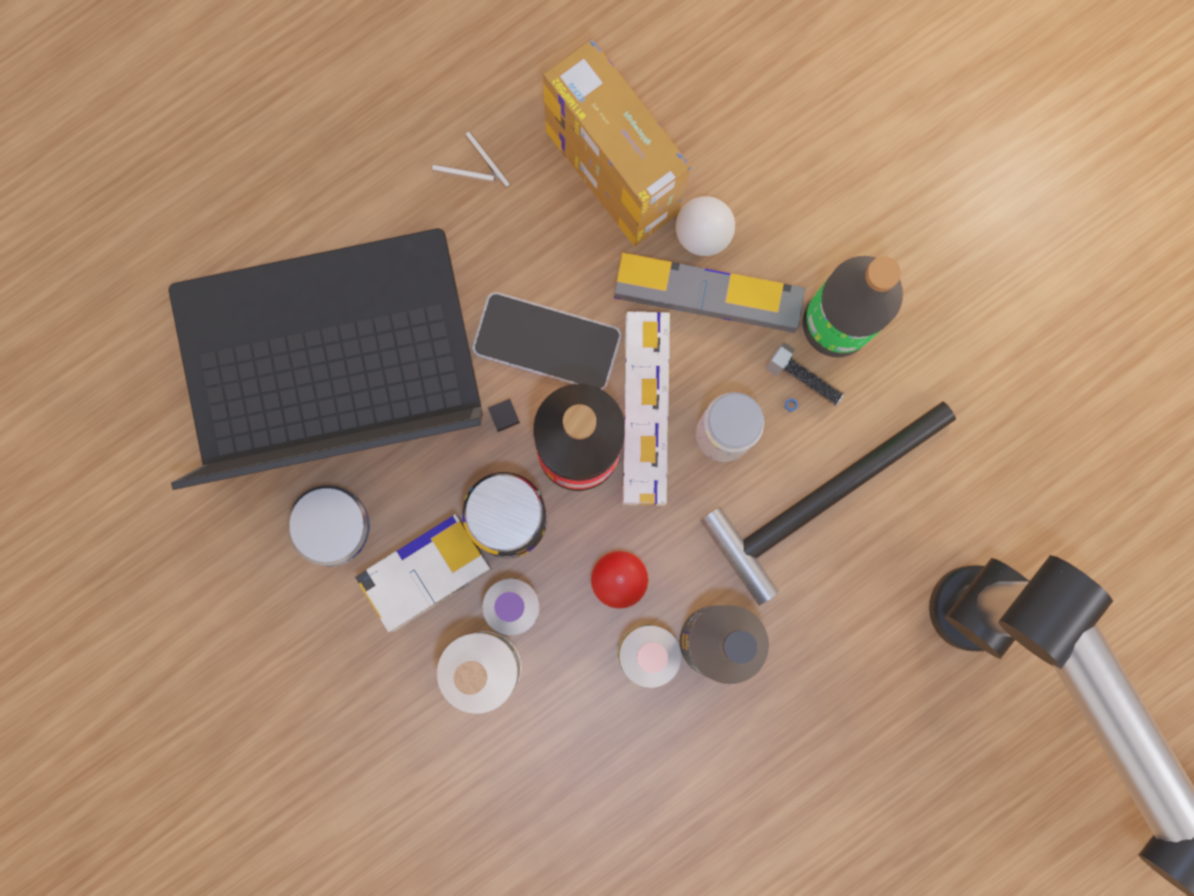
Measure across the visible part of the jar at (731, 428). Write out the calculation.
Physical size ≈ 5.7 cm
Edge pixels: (709, 406), (750, 447)
Size in the image = √((750 - 709)² + (447 - 406)²) = 58 px
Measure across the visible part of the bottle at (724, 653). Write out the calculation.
Physical size ≈ 7.4 cm
Edge pixels: (724, 605), (724, 683)
Size in the image = 683 - 605 = 78 px
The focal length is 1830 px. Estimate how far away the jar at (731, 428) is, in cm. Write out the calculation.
Depth = focal length · physical size / size in the image = 1830 · 5.7 / 58 = 179.8 cm
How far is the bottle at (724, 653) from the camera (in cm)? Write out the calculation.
Depth = focal length · physical size / size in the image = 1830 · 7.4 / 78 = 173.6 cm
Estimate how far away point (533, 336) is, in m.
1.975
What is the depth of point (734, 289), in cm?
195.8
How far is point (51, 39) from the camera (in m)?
2.005
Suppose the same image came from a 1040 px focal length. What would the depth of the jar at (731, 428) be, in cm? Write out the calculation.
Depth = focal length · physical size / size in the image = 1040 · 5.7 / 58 = 102.2 cm
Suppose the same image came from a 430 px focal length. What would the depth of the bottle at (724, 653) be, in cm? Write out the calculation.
Depth = focal length · physical size / size in the image = 430 · 7.4 / 78 = 40.8 cm
